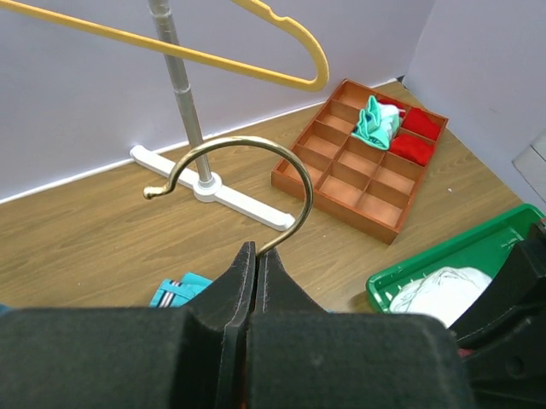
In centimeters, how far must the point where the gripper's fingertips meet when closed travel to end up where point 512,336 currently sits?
12.7

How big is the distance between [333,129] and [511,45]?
37.8 cm

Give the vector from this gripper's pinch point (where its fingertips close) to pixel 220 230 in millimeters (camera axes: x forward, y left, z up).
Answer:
(479, 96, -22)

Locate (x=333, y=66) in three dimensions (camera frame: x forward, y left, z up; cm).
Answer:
(77.8, -13.8, 33.4)

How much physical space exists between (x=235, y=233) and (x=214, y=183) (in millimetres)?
106

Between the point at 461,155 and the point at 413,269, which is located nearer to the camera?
the point at 413,269

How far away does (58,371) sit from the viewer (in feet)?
0.099

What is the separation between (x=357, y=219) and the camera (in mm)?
617

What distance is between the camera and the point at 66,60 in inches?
20.47

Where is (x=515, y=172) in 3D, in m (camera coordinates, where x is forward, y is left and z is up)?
(0.715, -0.521, 0.078)

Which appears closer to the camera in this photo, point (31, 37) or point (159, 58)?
point (31, 37)

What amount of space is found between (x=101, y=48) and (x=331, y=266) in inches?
20.75

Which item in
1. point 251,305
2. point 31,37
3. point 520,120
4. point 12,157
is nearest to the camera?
point 251,305

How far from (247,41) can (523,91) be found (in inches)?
21.90

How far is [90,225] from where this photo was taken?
622 mm

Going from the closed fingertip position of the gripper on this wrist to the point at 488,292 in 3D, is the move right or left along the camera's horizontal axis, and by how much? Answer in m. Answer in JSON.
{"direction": "right", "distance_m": 0.120}

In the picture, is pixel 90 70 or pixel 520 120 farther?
pixel 520 120

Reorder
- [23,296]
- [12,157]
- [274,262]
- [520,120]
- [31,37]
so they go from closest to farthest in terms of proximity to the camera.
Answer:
[274,262] < [31,37] < [23,296] < [12,157] < [520,120]

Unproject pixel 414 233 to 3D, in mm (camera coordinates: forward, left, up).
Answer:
(642, -268, -49)

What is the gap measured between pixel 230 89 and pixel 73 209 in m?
0.393

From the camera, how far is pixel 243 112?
29.95 inches

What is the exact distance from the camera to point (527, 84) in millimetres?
649

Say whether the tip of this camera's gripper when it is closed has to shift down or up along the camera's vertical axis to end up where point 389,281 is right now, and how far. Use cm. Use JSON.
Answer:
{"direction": "down", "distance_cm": 10.4}

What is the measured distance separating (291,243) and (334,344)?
59.2 centimetres

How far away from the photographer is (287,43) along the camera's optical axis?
67.2 cm

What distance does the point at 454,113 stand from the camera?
82.5 centimetres

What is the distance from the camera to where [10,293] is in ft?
1.797
